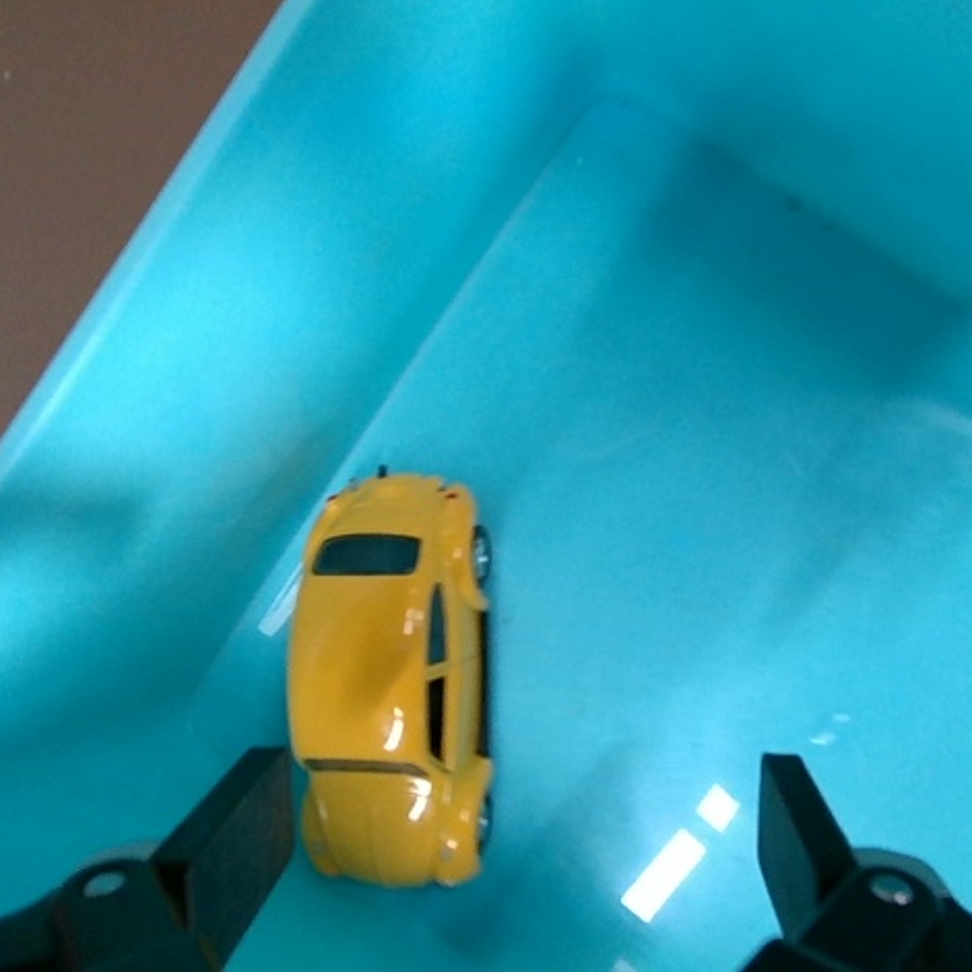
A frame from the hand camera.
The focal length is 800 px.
For alignment with the turquoise bin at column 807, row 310, is a left correction of the hand required? True or false? -> False
Tell me the distance from the viewpoint to the yellow beetle car. (Unit: inches) Roughly is fine. Spell it out. -> Seven inches
Does the ray from the fingers go within 0.7 inches of the yellow beetle car? True or false? -> False
Advance the TCP 3 inches along its approach direction: would it remain short of the turquoise bin? True or false? -> False
For the turquoise bin, give the up-or-down offset from the gripper's boresight in the wrist image. (Unit: inches) Roughly is fine. Spell it out. -> Four inches up
